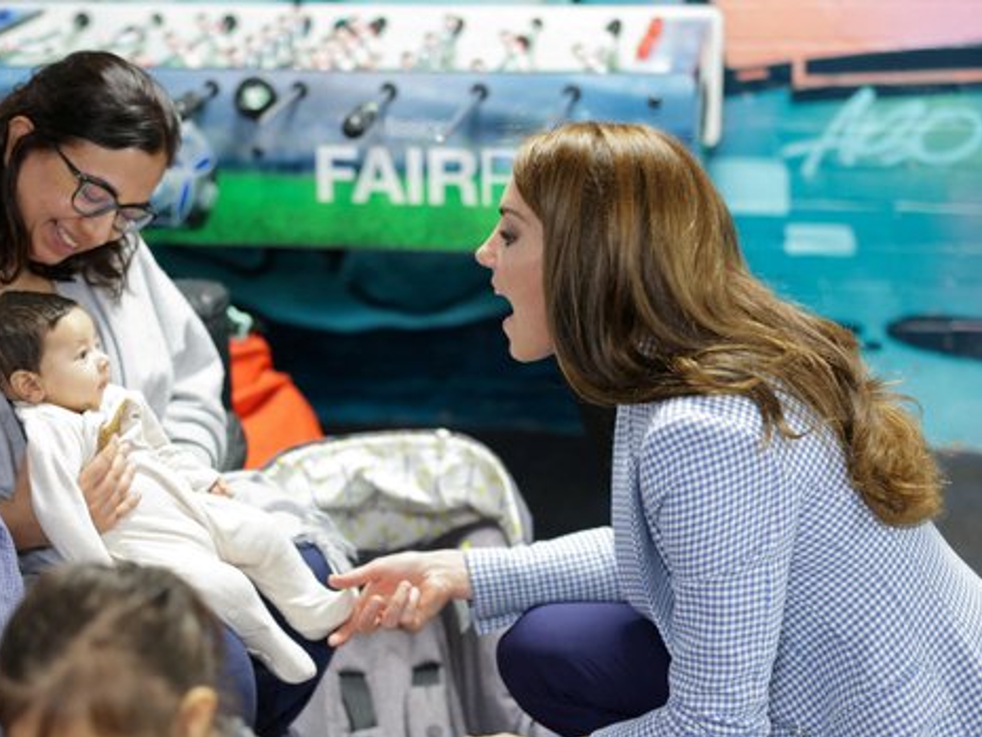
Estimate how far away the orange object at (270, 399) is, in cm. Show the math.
Endpoints: (234, 336), (274, 459)
True size ≈ 27.3 cm
Size in pixels = sqrt((274 - 234)^2 + (459 - 336)^2) = 129 px
Focal length ≈ 1760 px
Distance = focal length * true size / size in pixels = 1760 * 27.3 / 129 = 372.5 cm
